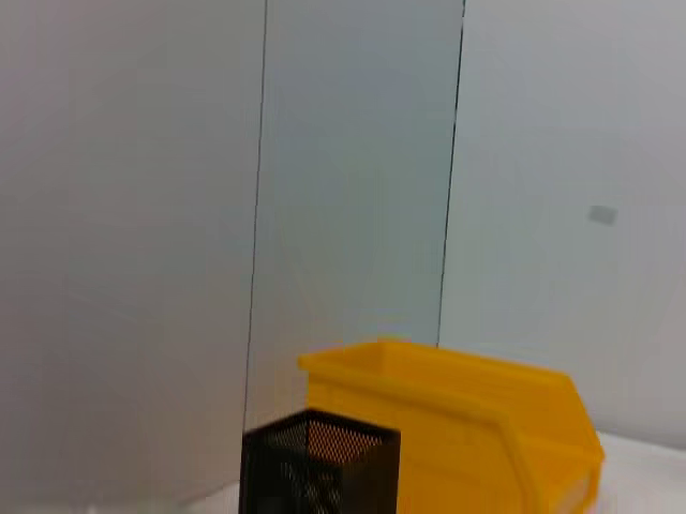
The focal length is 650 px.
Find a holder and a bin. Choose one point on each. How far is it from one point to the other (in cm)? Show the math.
Holder: pixel (318, 466), depth ≈ 35.8 cm
Bin: pixel (461, 429), depth ≈ 45.9 cm
Offset across the image ≈ 9.7 cm
Depth offset = 45.9 − 35.8 = 10.1 cm
Total distance = √(offset across the image² + depth offset²) = √(9.7² + 10.1²) = 14.0 cm
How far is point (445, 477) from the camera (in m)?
0.471
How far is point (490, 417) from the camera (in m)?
0.442
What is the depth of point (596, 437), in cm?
53.1
